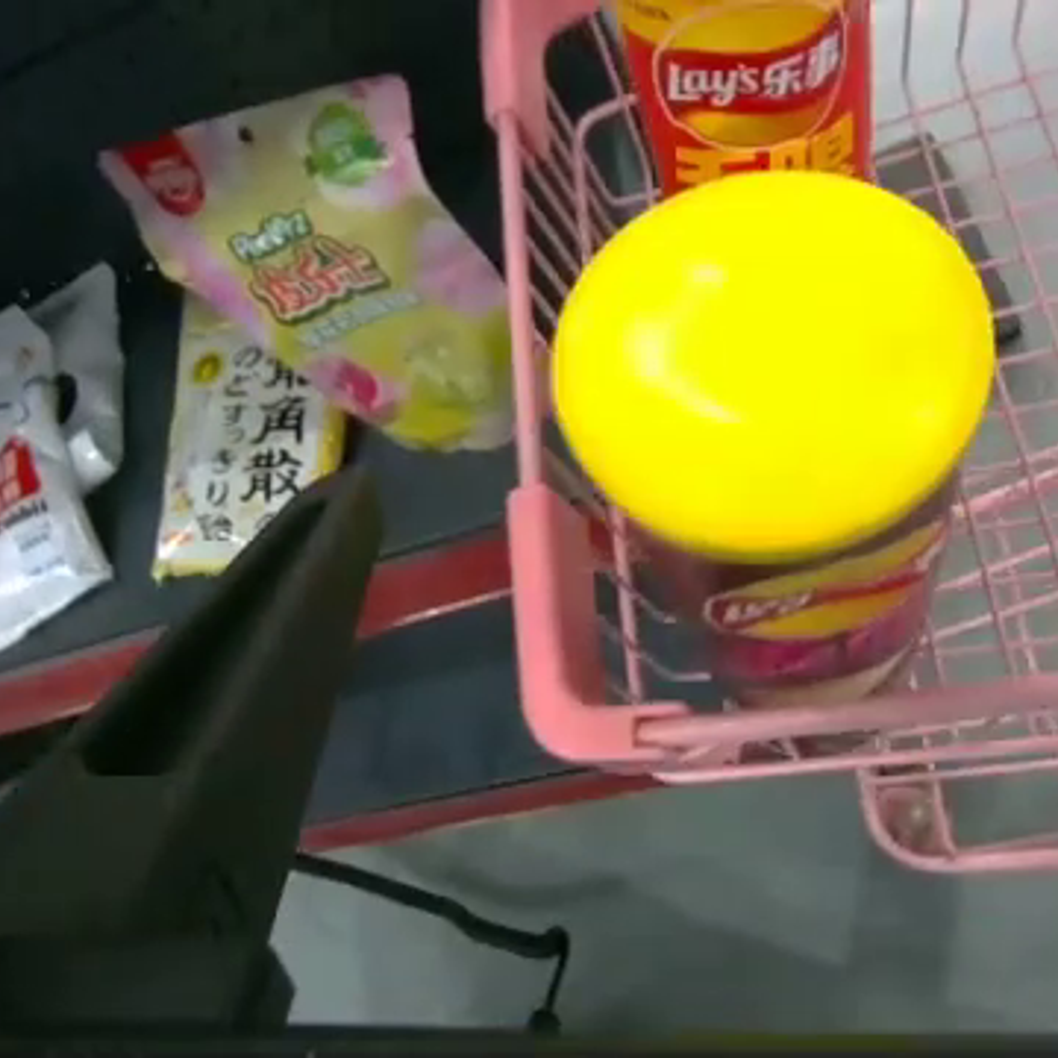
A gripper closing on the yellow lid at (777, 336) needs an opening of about 6.7 centimeters.
